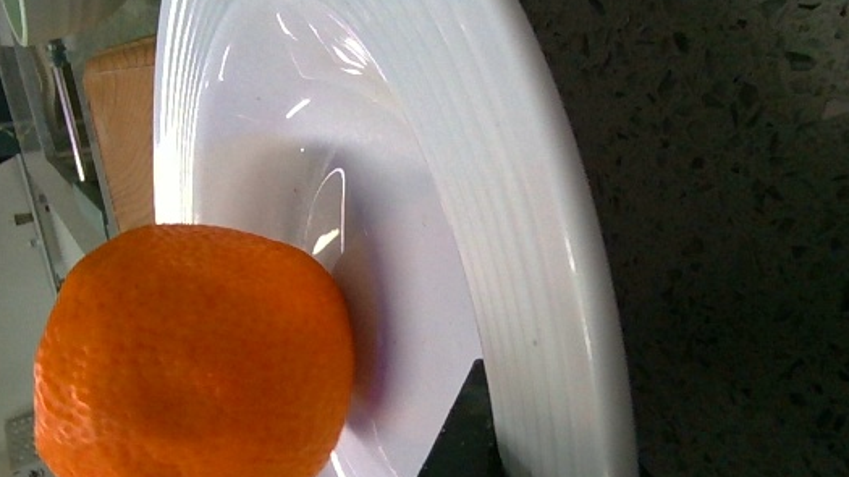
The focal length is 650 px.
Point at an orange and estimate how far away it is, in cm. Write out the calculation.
Position in the image: (190, 369)
Edges: (34, 377), (351, 377)
Apparent size = 351 − 34 = 317 px
Real size ≈ 6.5 cm
Distance from the camera = focal length × real size / apparent size = 650 × 6.5 / 317 = 13.3 cm
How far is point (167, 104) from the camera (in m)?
0.206
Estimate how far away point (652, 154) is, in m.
0.099
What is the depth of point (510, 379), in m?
0.074
